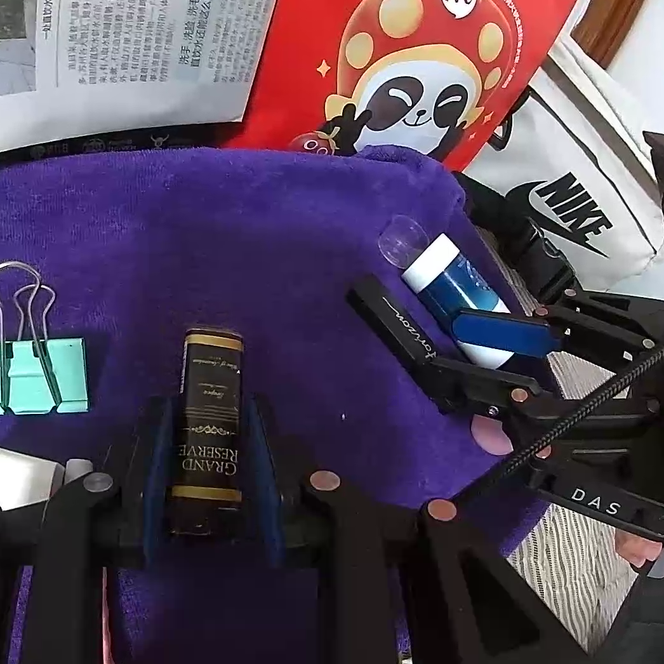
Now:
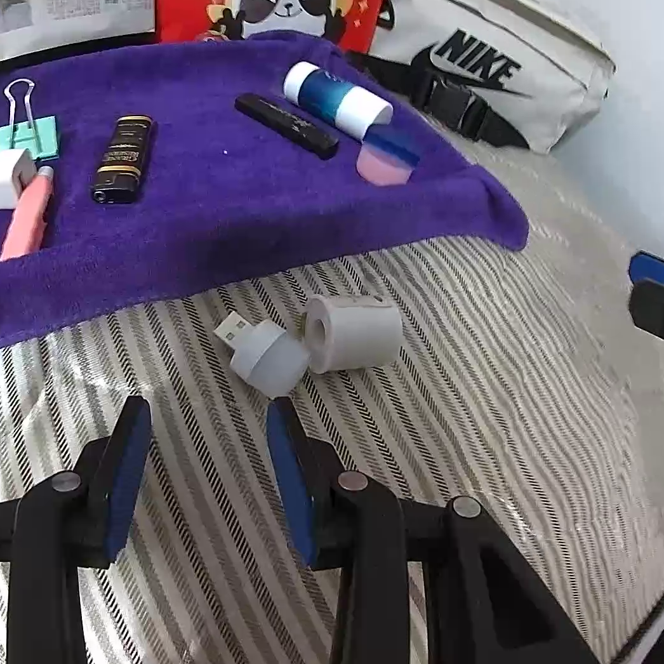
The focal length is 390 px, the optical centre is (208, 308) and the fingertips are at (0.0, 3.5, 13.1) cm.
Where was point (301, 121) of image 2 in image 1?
[430, 348]
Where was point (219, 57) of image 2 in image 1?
[325, 187]
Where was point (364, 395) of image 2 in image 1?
out of view
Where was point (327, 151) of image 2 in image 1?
[450, 401]
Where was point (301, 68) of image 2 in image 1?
[440, 250]
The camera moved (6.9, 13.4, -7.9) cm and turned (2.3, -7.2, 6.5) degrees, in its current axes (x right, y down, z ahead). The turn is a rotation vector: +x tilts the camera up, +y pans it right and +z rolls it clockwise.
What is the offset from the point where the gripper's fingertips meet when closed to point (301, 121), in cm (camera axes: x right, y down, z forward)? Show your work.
Same point in image 1: (430, 348)
Lens distortion: too large to triangulate
Estimated depth ≈ 22.6 cm
Right of the camera ≈ 6.1 cm
Down from the camera ≈ -12.1 cm
Offset = (right, down, depth) - fingertips = (6.1, -12.1, 22.6) - (0.0, 3.5, 13.1) = (6.1, -15.6, 9.5) cm
Between the fingers? no
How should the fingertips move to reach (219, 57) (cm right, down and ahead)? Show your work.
Same point in image 1: (325, 187)
Lens distortion: significant, but it mostly cancels in the depth
Without the rotation = (325, 187) rotated by (-2.3, 7.2, -6.5) degrees = (364, 183)
Disparity in x = 364 - 219 = 145 px
Pixels from centre = 364 - 208 = 156 px
Depth = (focal length × move right - pixels from centre × move ahead) / disparity = (390 × 6.9 - 156 × (-7.9)) / 145 = (2691 - (-1232.4)) / 145 = 3923.4 / 145 = 27.1 cm
Right of the camera ≈ 0.9 cm
Down from the camera ≈ -20.5 cm
Offset = (right, down, depth) - fingertips = (0.9, -20.5, 27.1) - (0.0, 3.5, 13.1) = (0.9, -24.0, 14.0) cm
Between the fingers? no
